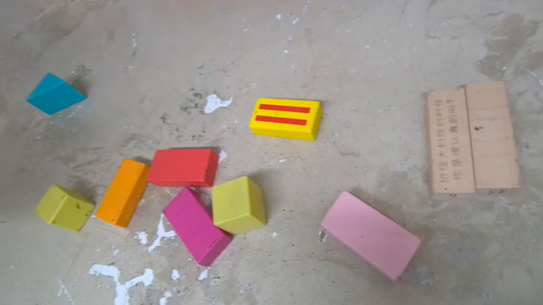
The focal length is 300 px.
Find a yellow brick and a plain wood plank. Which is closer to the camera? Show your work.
Yellow brick: at (62, 208), depth ≈ 27.3 cm
Plain wood plank: at (453, 179), depth ≈ 19.4 cm
Comparison: 19.4 < 27.3
Closer to the camera: plain wood plank
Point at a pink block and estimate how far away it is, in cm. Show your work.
Position in the image: (355, 223)
Endpoints: (331, 207), (408, 261)
Size in the image = sqrt((408 - 331)^2 + (261 - 207)^2) = 94 px
Real size ≈ 5.9 cm
Distance from the camera = focal length * real size / size in the image = 300 * 5.9 / 94 = 18.8 cm
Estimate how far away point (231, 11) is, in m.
0.342
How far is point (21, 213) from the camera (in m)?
0.328
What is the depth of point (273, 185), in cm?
24.8
